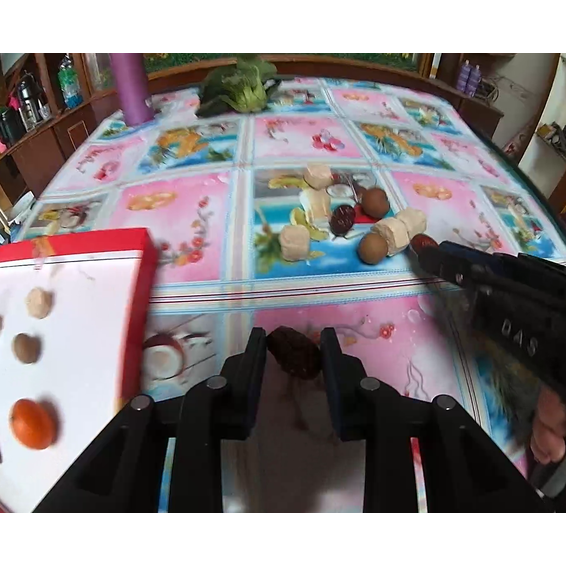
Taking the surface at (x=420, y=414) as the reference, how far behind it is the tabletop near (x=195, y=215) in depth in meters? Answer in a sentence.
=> From the camera, the tabletop near (x=195, y=215) is more distant than the surface at (x=420, y=414) by 0.132 meters.
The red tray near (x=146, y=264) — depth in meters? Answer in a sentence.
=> The red tray near (x=146, y=264) lies at roughly 0.149 meters from the camera.
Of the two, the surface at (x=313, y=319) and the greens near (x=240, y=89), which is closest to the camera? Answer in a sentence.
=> Of the surface at (x=313, y=319) and the greens near (x=240, y=89), the shallower in depth is the surface at (x=313, y=319).
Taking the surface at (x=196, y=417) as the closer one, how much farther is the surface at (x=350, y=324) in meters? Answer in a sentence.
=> The surface at (x=350, y=324) is more remote from the camera than the surface at (x=196, y=417) by 0.086 meters.
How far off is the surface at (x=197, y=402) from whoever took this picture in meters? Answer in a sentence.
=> The estimated depth of the surface at (x=197, y=402) from the camera is 0.070 meters.
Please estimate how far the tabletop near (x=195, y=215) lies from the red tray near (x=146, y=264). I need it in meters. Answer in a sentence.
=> As the crow flies, the tabletop near (x=195, y=215) to the red tray near (x=146, y=264) is 0.068 meters.
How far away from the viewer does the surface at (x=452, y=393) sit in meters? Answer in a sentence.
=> Measured from the camera, the surface at (x=452, y=393) is 0.121 meters away.
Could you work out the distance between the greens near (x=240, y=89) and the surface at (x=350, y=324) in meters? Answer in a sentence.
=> In the real scene, the greens near (x=240, y=89) and the surface at (x=350, y=324) are separated by 0.340 meters, point to point.
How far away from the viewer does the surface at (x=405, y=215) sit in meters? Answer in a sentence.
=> The range from the camera to the surface at (x=405, y=215) is 0.169 meters.
